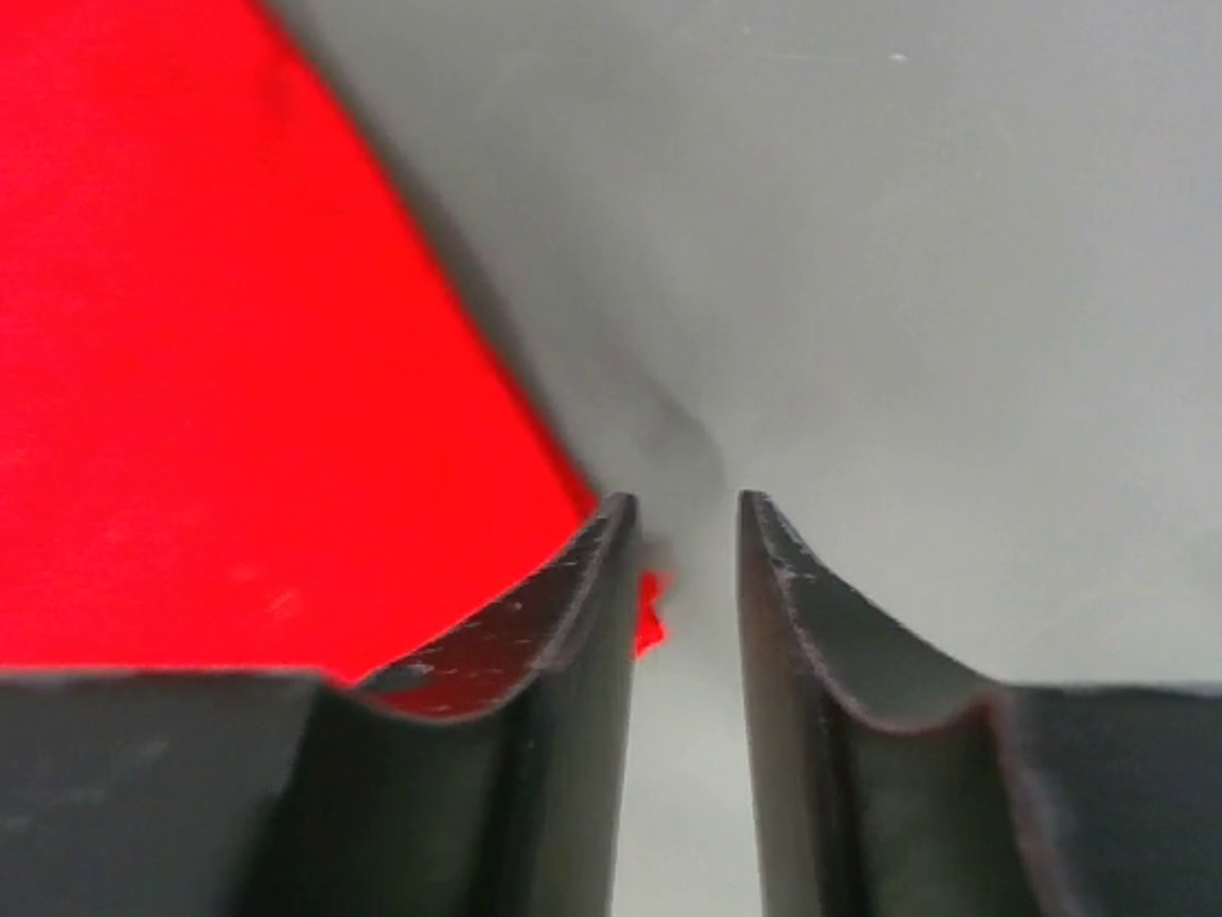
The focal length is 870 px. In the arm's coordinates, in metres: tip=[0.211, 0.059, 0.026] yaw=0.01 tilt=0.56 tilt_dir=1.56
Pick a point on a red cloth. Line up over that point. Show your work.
Red cloth: at (273, 461)
Where the gripper would land: (686, 473)
Gap right in the image ≈ -0.074 m
Gap up in the image ≈ 0.005 m
Image right, in the arm's axes = (cos(yaw), sin(yaw)) = (cos(0.01), sin(0.01)) = (1.000, 0.010)
Image up, in the arm's axes = (-sin(yaw), cos(yaw)) = (-0.010, 1.000)
Move = gap right × image right + gap up × image up = -0.074 × (1.000, 0.010) + 0.005 × (-0.010, 1.000) = (-0.074, 0.004) m
New position = tip + move = (0.211, 0.059) + (-0.074, 0.004) = (0.137, 0.063) m
Distance to move = √((-0.074)² + 0.004²) = 0.074 m
Lined up to begin with (within 0.02 m)? 0.074 ≥ 0.02, so no
